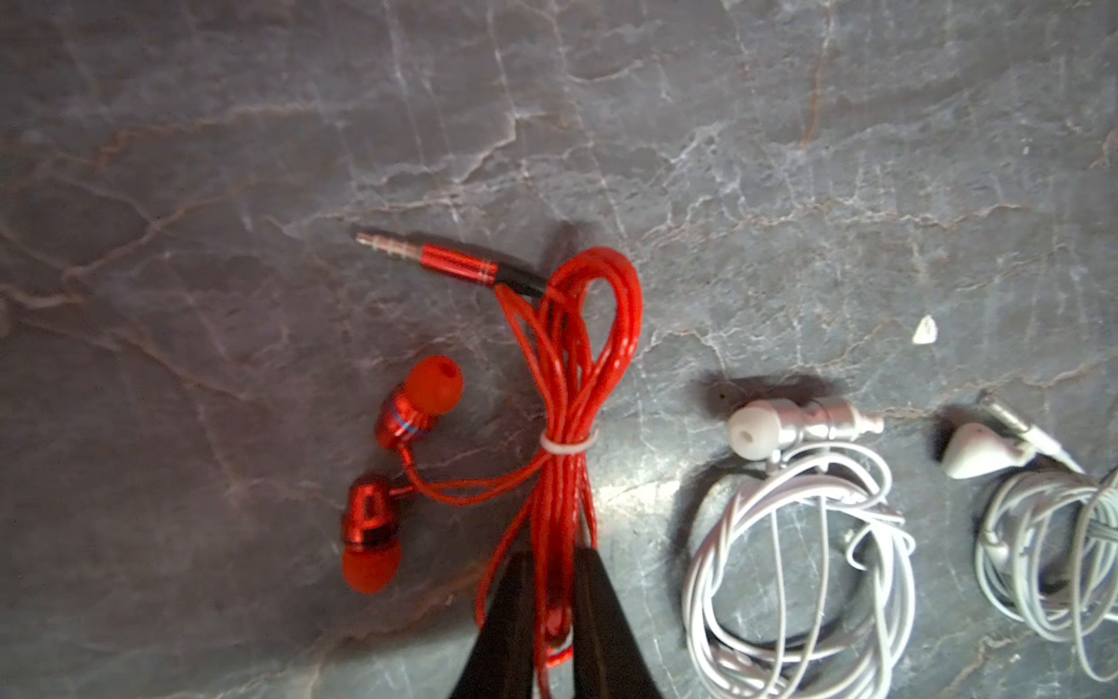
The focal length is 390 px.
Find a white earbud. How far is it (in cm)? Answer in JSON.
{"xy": [980, 452], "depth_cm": 11.5}
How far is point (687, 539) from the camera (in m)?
0.112
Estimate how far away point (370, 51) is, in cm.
8.3
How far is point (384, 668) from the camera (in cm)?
9.9
